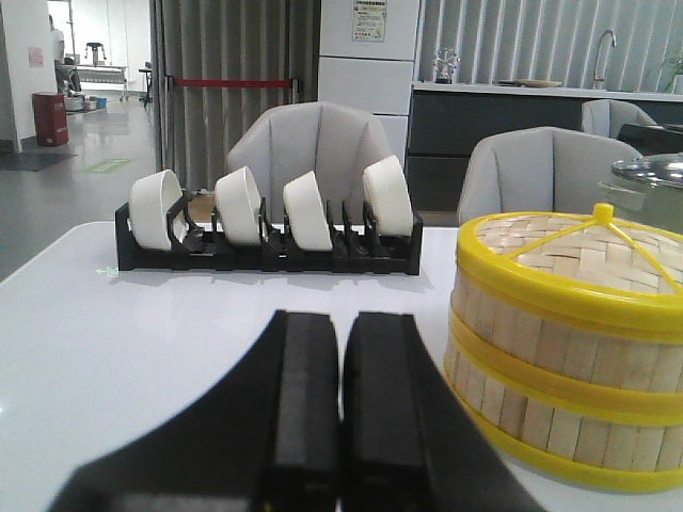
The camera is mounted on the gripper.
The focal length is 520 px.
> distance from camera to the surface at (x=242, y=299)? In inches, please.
Close to 24.7 inches.
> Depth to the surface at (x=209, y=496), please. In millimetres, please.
The depth is 62 millimetres.
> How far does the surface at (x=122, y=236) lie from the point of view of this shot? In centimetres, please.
The surface at (x=122, y=236) sits about 67.9 centimetres away.
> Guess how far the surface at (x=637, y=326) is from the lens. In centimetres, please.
The surface at (x=637, y=326) sits about 32.6 centimetres away.
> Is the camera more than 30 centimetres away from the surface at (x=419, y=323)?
Yes.
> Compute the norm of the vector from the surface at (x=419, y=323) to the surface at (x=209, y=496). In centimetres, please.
I'd say 54.1 centimetres.
